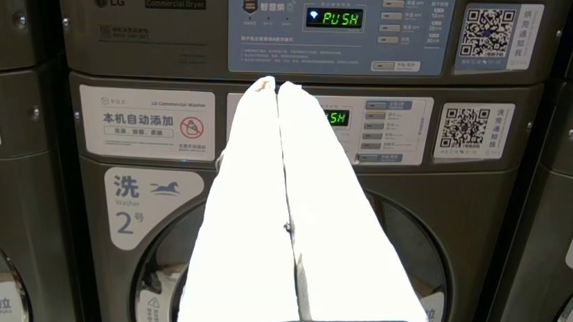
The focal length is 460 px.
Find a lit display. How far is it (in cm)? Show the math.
Position in the image: (334, 18)
Edge pixels: (306, 17), (363, 18)
Apparent span = √((363 - 306)² + (18 - 17)²) = 57 px
True span ≈ 7.2 cm
Depth = focal length · true span / apparent span = 460 · 7.2 / 57 = 58.1 cm
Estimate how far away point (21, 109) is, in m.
0.661
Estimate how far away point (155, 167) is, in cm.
67.0
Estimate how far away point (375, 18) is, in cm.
57.3
